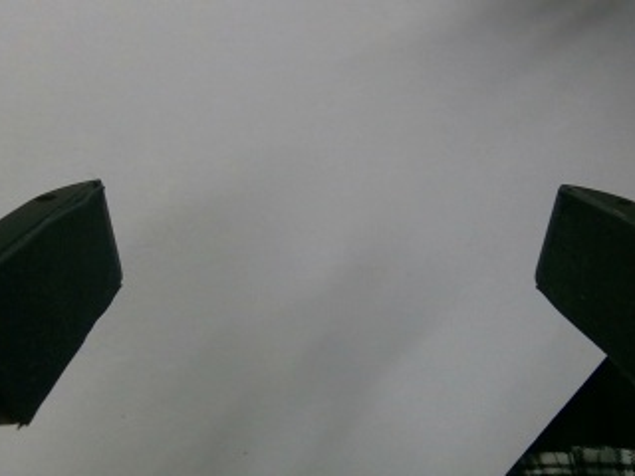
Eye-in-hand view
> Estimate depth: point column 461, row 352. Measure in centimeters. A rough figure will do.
18cm.
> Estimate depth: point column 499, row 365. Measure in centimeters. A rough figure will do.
18cm.
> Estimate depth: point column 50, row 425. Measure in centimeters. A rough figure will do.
15cm.
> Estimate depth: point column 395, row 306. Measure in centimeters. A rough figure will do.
18cm.
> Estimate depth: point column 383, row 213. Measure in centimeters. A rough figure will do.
21cm.
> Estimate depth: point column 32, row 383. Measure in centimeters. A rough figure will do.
7cm.
